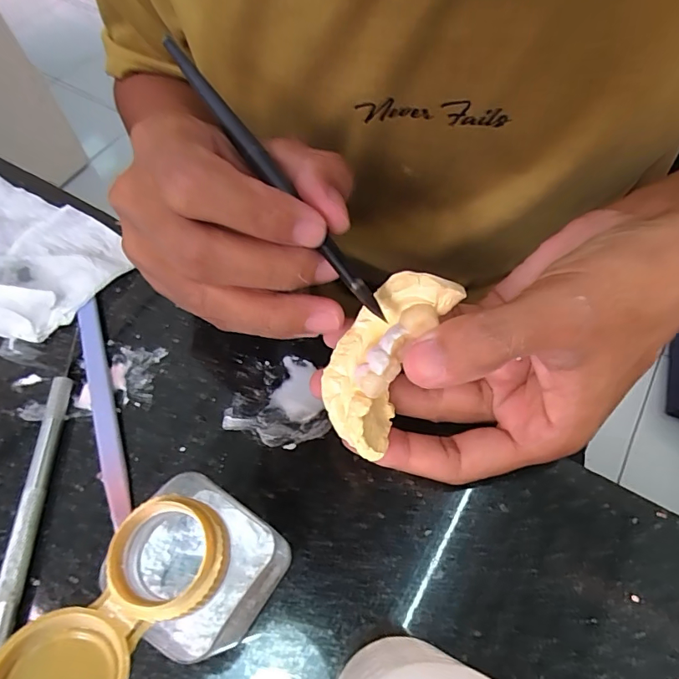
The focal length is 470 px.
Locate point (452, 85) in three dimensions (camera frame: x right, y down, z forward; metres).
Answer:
(0.052, -0.116, 0.213)

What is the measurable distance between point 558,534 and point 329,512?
8.8 centimetres

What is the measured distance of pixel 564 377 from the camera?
0.537 feet

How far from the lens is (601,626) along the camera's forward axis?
0.17 metres

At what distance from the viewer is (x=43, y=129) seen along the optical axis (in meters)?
1.19

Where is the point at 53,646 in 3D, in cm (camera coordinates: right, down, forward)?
(-6.8, 7.3, 11.2)

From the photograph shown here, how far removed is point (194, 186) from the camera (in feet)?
0.45

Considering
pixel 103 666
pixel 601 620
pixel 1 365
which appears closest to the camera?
pixel 103 666

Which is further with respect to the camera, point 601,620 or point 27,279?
point 27,279

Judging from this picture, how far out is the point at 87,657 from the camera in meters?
0.11

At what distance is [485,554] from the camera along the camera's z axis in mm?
177

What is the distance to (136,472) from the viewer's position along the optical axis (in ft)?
0.64

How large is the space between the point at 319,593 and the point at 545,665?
3.17 inches

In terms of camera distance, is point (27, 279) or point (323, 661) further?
point (27, 279)

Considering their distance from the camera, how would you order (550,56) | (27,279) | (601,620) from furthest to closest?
(27,279), (550,56), (601,620)

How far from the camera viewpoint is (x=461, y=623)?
166mm

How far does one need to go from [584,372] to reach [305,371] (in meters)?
0.11

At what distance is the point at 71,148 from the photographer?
129.8cm

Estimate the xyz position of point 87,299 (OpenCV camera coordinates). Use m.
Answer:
(-0.123, -0.019, 0.228)

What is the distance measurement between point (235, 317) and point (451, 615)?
0.432 ft

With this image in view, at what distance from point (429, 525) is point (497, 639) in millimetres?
42

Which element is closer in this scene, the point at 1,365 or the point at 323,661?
the point at 323,661
